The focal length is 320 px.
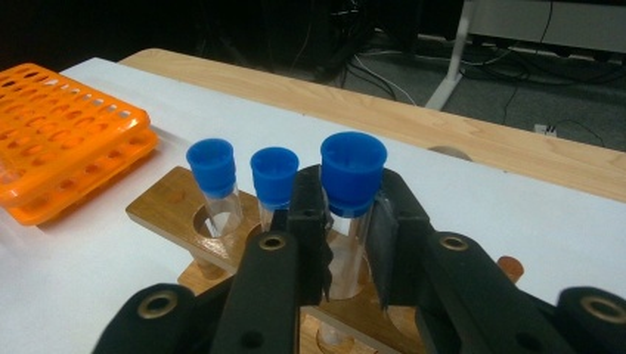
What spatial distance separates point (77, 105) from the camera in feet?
1.000

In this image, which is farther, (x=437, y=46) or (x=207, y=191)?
(x=437, y=46)

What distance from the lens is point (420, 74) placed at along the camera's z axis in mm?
1697

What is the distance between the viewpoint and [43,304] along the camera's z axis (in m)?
0.211

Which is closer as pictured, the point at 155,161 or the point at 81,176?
the point at 81,176

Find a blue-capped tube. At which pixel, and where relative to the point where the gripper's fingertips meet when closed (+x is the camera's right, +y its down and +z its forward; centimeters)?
[352,214], offset (0.1, 0.3, -3.4)

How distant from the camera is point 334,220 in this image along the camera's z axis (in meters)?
0.080

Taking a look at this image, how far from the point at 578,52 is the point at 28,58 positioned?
2.308 metres

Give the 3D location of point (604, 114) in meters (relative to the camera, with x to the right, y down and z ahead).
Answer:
(1.207, -0.257, 1.317)

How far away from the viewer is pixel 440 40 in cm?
196.9

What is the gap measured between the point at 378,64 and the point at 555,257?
175.8cm

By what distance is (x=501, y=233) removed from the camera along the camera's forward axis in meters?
0.226

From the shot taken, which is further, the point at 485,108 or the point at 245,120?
the point at 485,108

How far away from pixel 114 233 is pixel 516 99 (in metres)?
1.661

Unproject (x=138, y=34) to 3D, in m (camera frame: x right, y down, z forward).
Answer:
(-0.681, -0.555, 1.246)

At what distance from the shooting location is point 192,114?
0.369 m

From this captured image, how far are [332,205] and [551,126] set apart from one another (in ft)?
5.138

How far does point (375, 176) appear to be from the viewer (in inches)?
2.81
